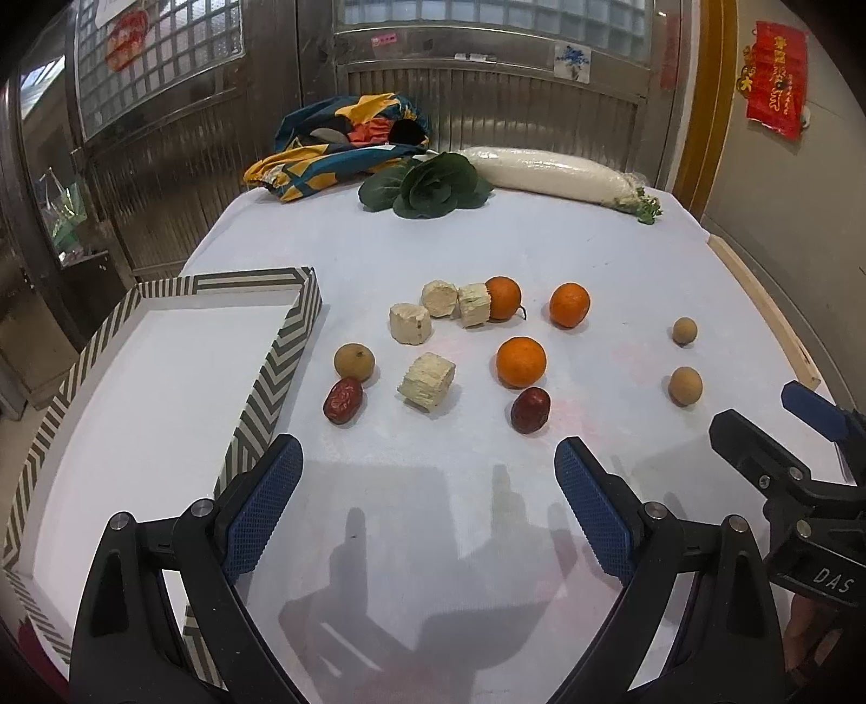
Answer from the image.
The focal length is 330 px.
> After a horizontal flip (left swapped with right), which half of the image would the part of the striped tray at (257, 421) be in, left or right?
right
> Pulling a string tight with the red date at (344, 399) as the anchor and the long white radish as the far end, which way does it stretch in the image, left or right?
right
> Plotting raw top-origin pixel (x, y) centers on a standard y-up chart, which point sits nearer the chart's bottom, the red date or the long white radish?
the long white radish
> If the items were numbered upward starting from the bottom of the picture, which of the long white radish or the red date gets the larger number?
the long white radish
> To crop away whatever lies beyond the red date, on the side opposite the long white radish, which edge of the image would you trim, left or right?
left
